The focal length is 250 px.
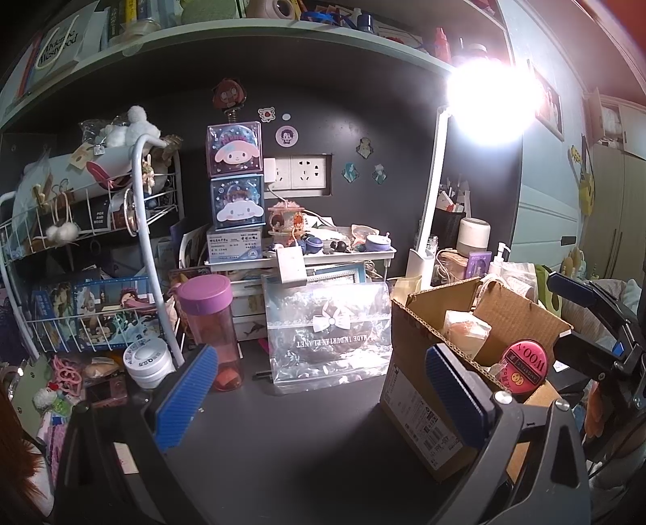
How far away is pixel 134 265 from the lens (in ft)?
1.46

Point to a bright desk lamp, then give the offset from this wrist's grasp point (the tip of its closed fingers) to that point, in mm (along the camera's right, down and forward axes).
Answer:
[428,202], offset (218, -179, 327)

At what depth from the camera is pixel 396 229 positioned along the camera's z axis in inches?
25.32

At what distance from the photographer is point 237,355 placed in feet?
1.09

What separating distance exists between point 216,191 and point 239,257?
11.7cm

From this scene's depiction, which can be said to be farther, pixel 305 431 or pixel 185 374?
pixel 305 431

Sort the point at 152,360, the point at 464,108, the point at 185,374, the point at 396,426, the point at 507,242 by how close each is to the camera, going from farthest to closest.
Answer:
1. the point at 507,242
2. the point at 464,108
3. the point at 396,426
4. the point at 152,360
5. the point at 185,374

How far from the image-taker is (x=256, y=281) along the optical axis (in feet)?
1.32

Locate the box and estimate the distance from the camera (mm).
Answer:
(411, 355), 228 mm

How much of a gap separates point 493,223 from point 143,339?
0.81 meters

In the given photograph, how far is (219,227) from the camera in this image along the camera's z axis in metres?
0.38

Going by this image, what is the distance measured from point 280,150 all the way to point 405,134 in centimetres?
33.1

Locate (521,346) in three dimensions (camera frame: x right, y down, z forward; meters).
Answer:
(0.236, 0.087, 0.212)

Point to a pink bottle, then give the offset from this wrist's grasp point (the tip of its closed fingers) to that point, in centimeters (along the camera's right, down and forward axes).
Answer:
[210,323], offset (-13.6, 2.6, 14.5)

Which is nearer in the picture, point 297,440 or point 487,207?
point 297,440

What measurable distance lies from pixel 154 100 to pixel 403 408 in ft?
2.30

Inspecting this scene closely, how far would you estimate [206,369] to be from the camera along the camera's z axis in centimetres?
9.5

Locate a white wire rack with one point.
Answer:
(146,250)

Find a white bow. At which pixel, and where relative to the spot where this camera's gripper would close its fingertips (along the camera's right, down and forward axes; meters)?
(322, 325), offset (0.002, 0.049, 0.261)

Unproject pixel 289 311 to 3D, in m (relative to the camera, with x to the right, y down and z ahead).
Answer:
(-0.051, 0.061, 0.381)

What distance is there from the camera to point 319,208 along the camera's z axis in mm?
569

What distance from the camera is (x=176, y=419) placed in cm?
6.4
